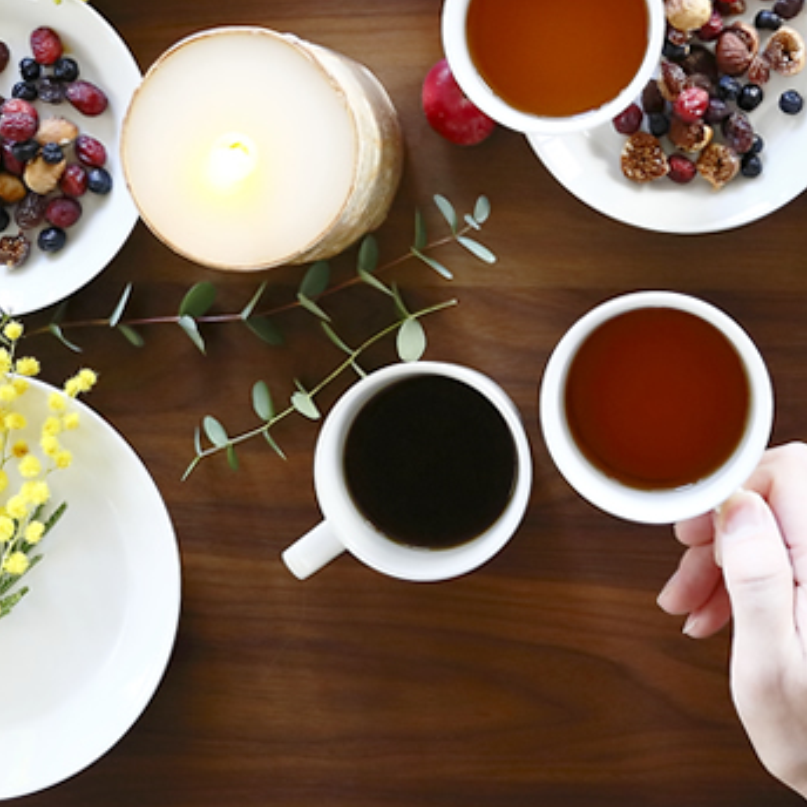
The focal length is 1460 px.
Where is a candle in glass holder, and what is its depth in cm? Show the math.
Position in the image: (259, 148)
Opposite edges: (123, 139), (402, 160)
Apparent size = √((402 − 123)² + (160 − 139)²) = 280 px
Actual size ≈ 10.9 cm
Distance from the camera = focal length × actual size ÷ apparent size = 1460 × 10.9 ÷ 280 = 56.8 cm
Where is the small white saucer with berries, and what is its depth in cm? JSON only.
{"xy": [723, 59], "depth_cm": 60.4}
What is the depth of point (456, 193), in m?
0.645
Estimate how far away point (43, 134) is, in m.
0.628
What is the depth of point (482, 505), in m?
0.604
